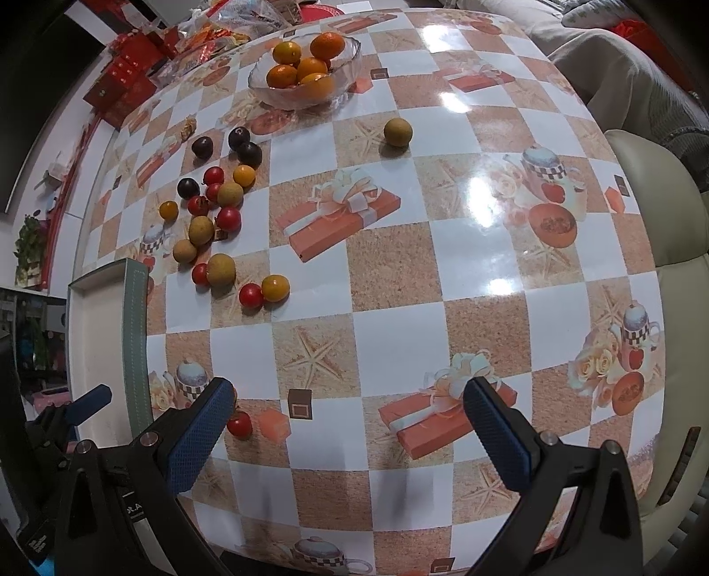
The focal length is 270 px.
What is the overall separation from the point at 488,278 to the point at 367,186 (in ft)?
0.40

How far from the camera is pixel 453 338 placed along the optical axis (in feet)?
0.61

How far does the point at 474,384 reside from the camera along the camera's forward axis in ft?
0.32

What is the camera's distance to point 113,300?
0.857 feet

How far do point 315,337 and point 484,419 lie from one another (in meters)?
0.14

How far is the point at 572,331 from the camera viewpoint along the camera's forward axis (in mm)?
164

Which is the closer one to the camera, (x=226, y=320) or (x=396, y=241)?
(x=396, y=241)

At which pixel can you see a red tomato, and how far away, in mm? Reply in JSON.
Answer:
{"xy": [239, 425], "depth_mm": 197}

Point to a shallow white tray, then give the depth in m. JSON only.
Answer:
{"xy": [135, 336], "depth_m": 0.224}

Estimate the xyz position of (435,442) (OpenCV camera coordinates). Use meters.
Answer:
(0.066, 0.105, 0.178)

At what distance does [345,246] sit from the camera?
0.687 feet

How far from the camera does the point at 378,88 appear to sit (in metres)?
0.23

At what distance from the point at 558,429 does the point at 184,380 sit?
34.2 cm

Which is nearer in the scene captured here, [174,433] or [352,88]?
[174,433]

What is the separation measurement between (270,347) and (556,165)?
313 mm

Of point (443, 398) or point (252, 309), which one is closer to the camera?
point (443, 398)

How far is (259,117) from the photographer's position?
25.1 centimetres

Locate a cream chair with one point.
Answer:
(655, 230)

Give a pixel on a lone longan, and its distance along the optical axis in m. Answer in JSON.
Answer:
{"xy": [398, 131], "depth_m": 0.192}

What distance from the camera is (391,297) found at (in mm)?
198

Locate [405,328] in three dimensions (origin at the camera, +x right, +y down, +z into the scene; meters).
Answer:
(0.041, 0.018, 0.193)
